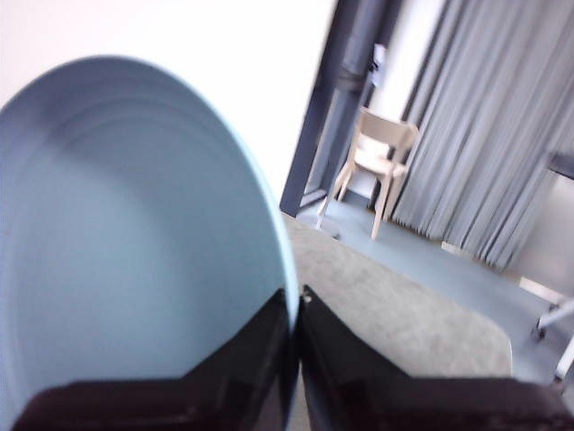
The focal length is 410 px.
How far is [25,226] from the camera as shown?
18.9cm

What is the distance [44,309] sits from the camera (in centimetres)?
18.5

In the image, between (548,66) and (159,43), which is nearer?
(159,43)

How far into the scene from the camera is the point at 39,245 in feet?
0.616

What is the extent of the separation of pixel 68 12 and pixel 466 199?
264.4 centimetres

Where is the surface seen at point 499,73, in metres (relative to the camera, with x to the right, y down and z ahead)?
(1.245, -0.832, 2.401)

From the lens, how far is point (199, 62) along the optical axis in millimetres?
872

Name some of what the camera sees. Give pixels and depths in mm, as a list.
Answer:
- blue plate (133, 251): 179 mm

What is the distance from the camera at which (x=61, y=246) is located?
186 millimetres

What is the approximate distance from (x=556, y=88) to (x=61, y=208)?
9.090ft

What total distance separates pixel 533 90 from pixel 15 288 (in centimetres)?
277.1

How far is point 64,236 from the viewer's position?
18.6cm

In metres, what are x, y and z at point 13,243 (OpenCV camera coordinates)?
(-0.123, 0.013, 0.189)

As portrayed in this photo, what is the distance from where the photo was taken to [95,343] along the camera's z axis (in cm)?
17.8

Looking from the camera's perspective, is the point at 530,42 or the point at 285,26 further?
the point at 530,42

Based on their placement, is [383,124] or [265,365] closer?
[265,365]

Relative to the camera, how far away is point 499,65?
238.8cm

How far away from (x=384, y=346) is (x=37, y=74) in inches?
24.70
